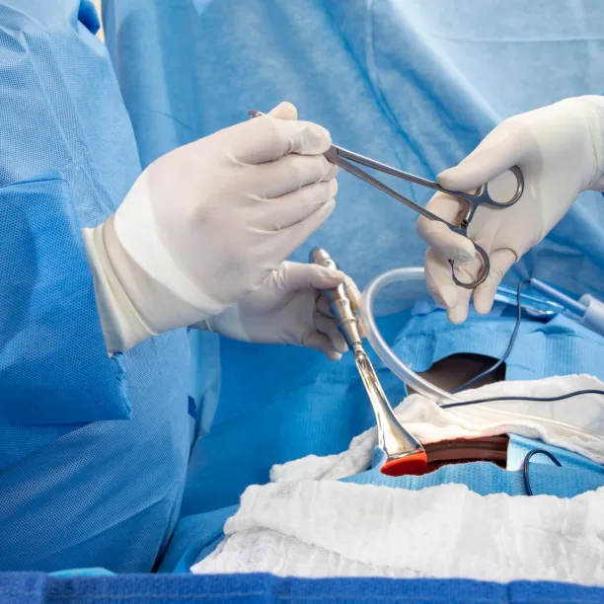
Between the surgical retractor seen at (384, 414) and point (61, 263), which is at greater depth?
surgical retractor seen at (384, 414)
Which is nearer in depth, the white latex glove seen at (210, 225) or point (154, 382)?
white latex glove seen at (210, 225)
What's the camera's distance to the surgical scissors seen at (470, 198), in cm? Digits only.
66.0
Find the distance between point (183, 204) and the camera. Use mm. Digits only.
584
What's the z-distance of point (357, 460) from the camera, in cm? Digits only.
67.0
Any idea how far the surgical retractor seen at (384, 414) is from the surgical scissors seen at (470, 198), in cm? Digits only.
17.2
